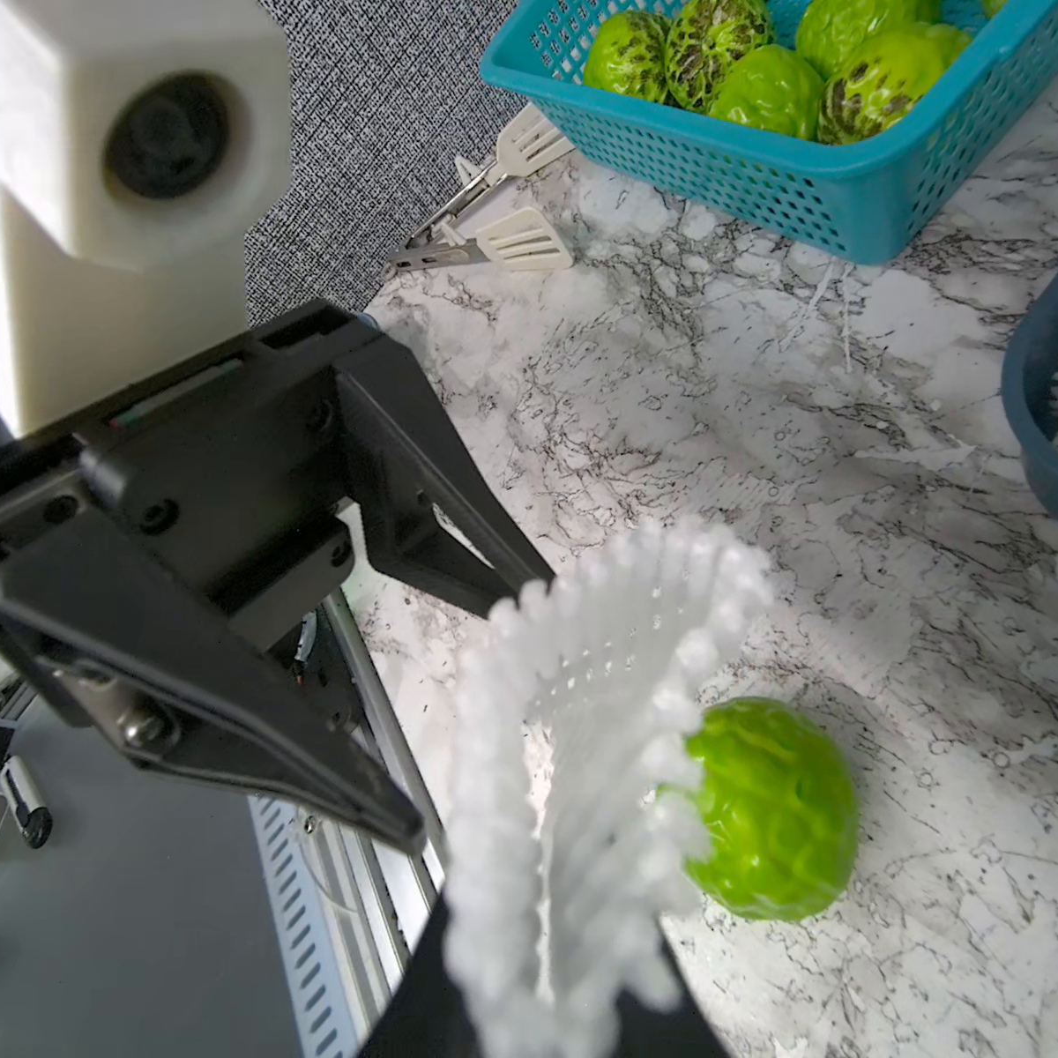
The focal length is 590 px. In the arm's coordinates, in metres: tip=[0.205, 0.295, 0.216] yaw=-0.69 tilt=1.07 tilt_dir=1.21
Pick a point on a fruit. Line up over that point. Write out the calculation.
Fruit: at (777, 799)
Spot straight below the gripper: (765, 866)
Error right in the image ≈ 0.008 m
Error up in the image ≈ 0.018 m
Image right, in the arm's axes = (cos(yaw), sin(yaw)) = (cos(-0.69), sin(-0.69)) = (0.771, -0.637)
Image up, in the arm's axes = (-sin(yaw), cos(yaw)) = (0.637, 0.771)
Move = error right × image right + error up × image up = 0.008 × (0.771, -0.637) + 0.018 × (0.637, 0.771) = (0.018, 0.009) m
Target = tip + move = (0.205, 0.295) + (0.018, 0.009) = (0.223, 0.304) m
Distance to move = √(0.018² + 0.009²) = 0.02012 m
Lined up before moving (within 0.02 m)? 0.02012 ≥ 0.02, so no
